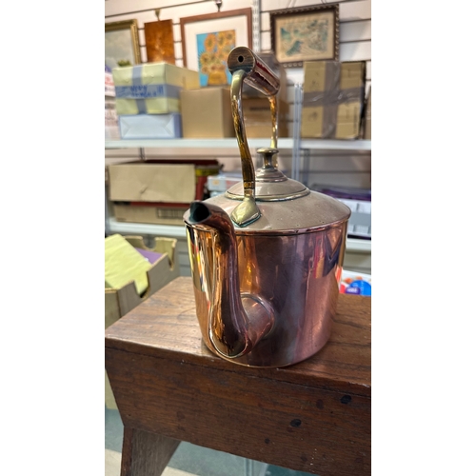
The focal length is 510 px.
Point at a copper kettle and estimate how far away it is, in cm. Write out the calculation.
Location: (264, 249)
Opposite edges: (249, 49), (272, 364)
Size in the image = sqrt((272 - 249)^2 + (364 - 49)^2) = 316 px
True size ≈ 29.4 cm
Depth = focal length * true size / size in the image = 510 * 29.4 / 316 = 47.4 cm
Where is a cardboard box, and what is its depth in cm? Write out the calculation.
Location: (129, 291)
Opposite edges: (107, 406), (164, 238)
Size in the image = sqrt((164 - 107)^2 + (406 - 238)^2) = 177 px
True size ≈ 29.3 cm
Depth = focal length * true size / size in the image = 510 * 29.3 / 177 = 84.4 cm
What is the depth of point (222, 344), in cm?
44.1
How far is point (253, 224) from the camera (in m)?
0.463
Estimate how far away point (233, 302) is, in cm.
43.7
